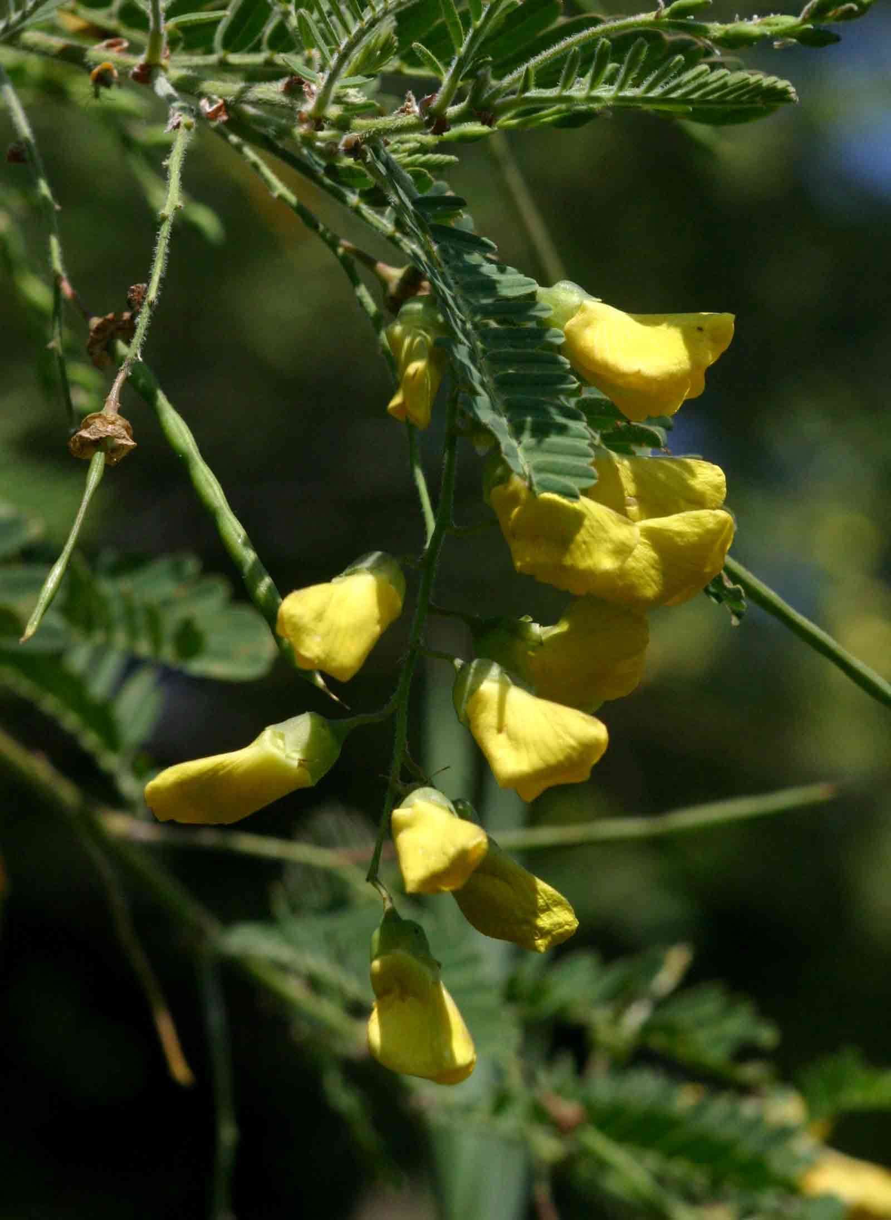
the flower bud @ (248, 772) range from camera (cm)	14.7
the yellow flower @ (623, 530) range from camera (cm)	14.3
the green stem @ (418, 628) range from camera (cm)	14.8
